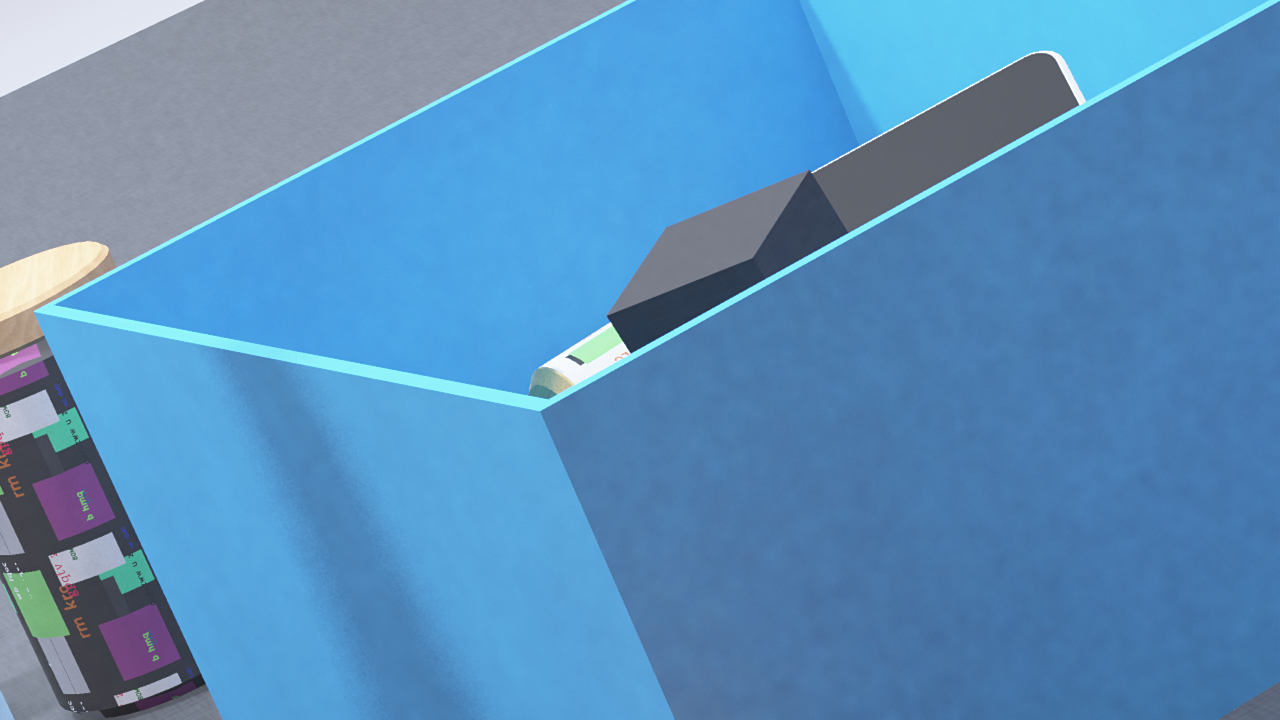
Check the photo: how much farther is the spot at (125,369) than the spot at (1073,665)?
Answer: 0.2 meters
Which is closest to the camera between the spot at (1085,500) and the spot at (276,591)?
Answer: the spot at (1085,500)
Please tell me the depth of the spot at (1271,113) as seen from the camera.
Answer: 1.4 meters
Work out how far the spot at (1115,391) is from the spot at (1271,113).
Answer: 0.1 meters
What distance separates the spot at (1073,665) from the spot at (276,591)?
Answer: 0.3 meters
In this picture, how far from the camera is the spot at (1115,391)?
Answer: 1.3 meters
